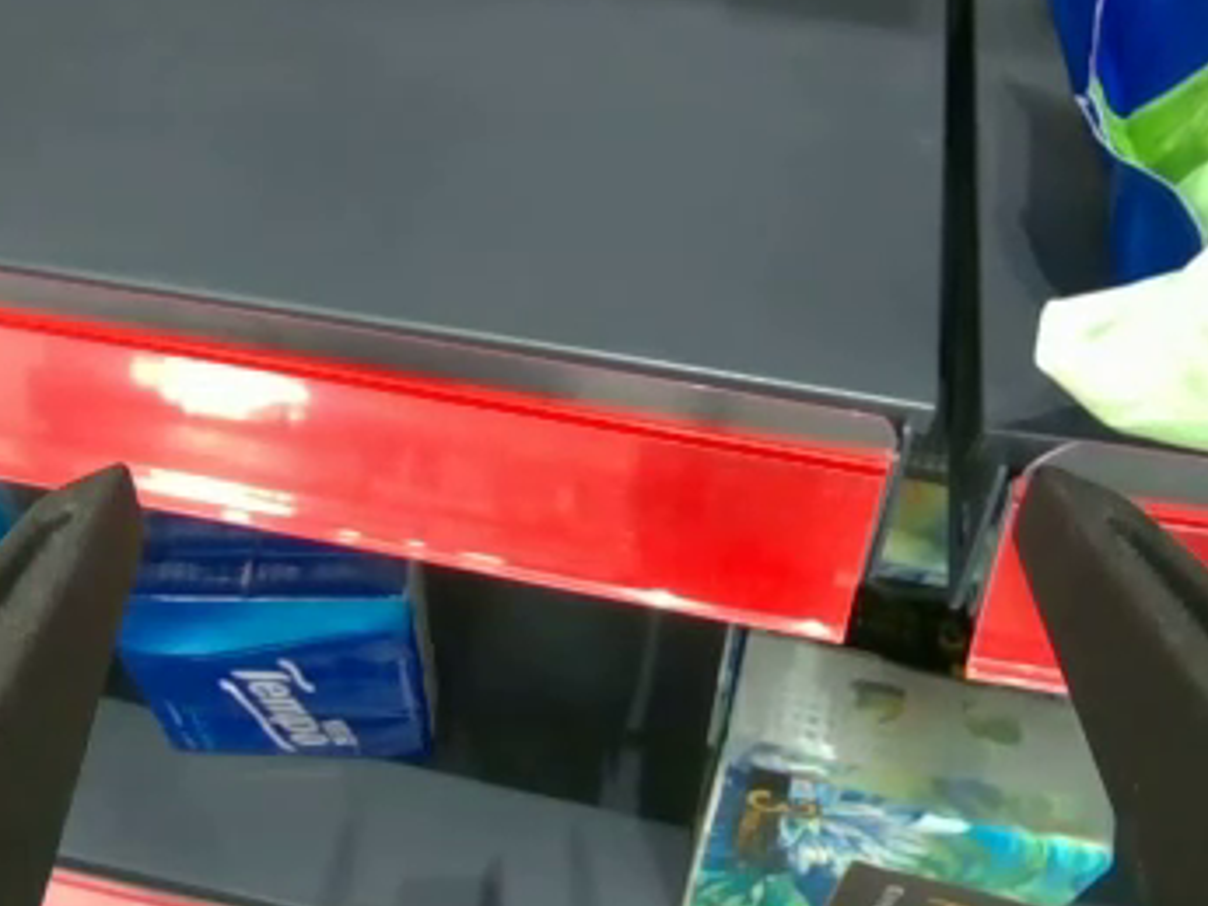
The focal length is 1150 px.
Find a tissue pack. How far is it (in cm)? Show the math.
Position in the image: (901, 837)
Endpoints: (714, 782), (1100, 872)
Size in the image = √((1100 − 714)² + (872 − 782)²) = 396 px
Actual size ≈ 13.9 cm
Distance = focal length × actual size ÷ size in the image = 1150 × 13.9 ÷ 396 = 40.4 cm
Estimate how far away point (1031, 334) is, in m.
0.22
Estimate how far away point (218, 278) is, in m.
0.25
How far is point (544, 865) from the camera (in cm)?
60.5
